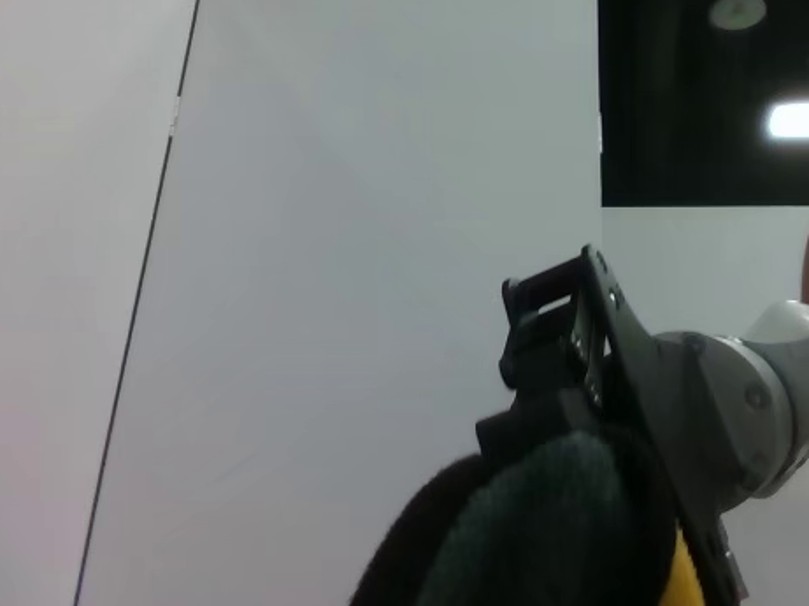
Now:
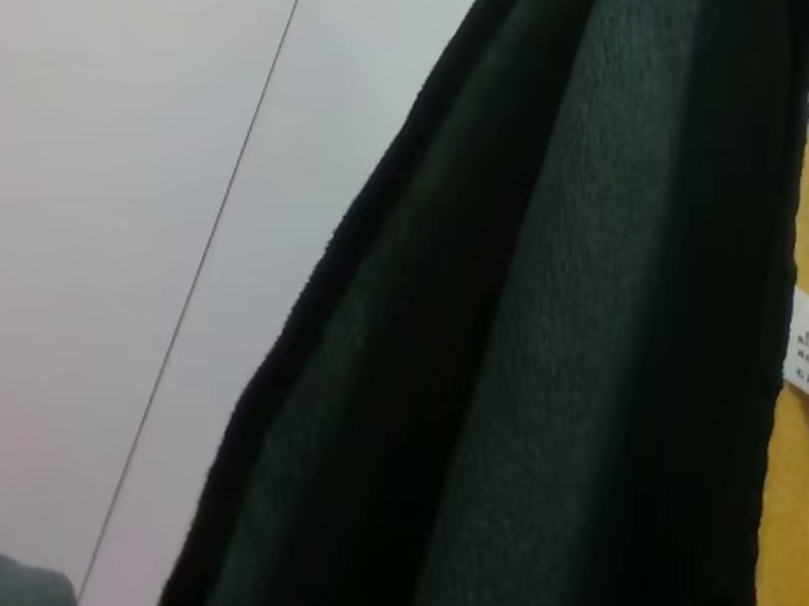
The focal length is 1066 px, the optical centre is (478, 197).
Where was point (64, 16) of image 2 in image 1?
out of view
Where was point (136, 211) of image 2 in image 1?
out of view
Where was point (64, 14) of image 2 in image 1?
out of view
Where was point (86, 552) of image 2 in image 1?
out of view
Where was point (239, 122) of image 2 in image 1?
out of view
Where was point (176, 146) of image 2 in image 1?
out of view
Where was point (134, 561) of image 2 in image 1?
out of view
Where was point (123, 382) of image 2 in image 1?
out of view
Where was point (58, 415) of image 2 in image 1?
out of view
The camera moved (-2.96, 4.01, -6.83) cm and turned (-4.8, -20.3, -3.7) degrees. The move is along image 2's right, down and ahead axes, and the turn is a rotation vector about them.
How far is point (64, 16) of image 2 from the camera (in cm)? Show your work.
Match in image 1: out of view, so can't triangulate
Depth ≈ 49.8 cm
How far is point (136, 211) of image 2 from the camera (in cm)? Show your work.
Match in image 1: out of view, so can't triangulate
Depth ≈ 54.7 cm
